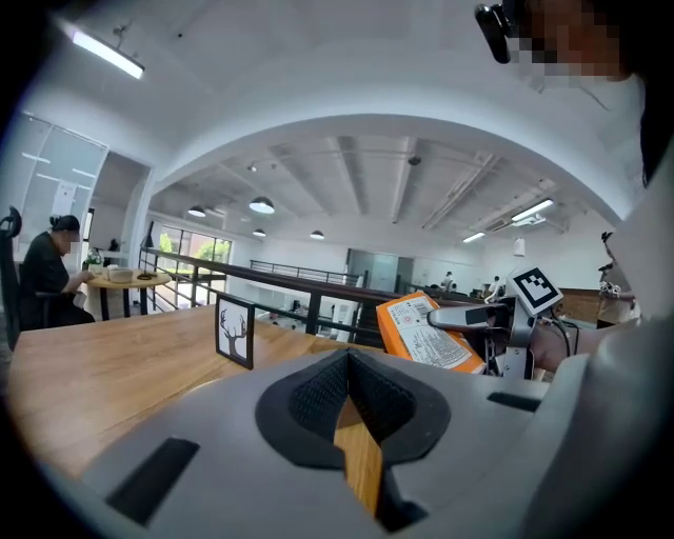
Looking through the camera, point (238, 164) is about 3.47 metres away.
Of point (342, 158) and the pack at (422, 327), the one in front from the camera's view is the pack at (422, 327).
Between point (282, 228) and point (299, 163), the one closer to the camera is point (299, 163).
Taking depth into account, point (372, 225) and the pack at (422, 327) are 6.26 metres apart.
